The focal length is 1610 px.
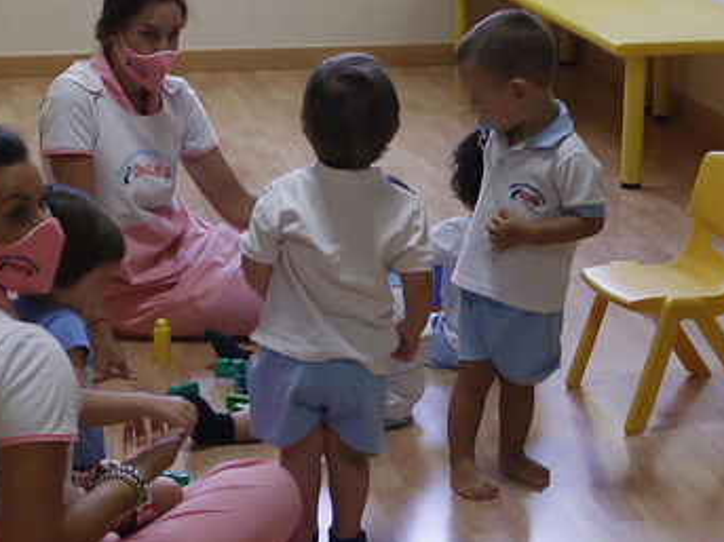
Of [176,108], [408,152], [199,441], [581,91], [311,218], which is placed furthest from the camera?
[581,91]

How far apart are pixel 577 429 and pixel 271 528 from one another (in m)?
1.08

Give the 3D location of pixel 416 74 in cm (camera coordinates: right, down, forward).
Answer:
(25, -88, 724)

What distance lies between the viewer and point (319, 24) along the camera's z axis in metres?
7.43

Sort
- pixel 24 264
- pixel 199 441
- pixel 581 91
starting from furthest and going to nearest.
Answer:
pixel 581 91 → pixel 199 441 → pixel 24 264

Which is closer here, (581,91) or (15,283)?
(15,283)

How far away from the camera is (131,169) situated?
3793mm

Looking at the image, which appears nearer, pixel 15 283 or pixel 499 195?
pixel 15 283

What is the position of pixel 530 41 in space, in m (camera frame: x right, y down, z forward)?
(0.30, -0.41, 2.87)

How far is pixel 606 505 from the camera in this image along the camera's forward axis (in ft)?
10.0

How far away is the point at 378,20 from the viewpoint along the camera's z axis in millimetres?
7490

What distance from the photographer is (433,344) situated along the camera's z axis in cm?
376

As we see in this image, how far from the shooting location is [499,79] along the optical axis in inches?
114

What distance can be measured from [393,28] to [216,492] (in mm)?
5257

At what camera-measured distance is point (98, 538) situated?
6.83ft

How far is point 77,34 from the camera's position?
23.4ft

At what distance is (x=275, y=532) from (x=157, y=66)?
147 cm

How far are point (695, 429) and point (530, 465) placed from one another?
1.50ft

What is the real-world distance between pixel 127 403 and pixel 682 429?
1.52 m

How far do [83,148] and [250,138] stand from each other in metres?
2.35

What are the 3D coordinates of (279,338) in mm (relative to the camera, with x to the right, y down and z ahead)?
(-135, 111, 2636)

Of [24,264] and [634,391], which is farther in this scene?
[634,391]

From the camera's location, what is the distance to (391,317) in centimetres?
268
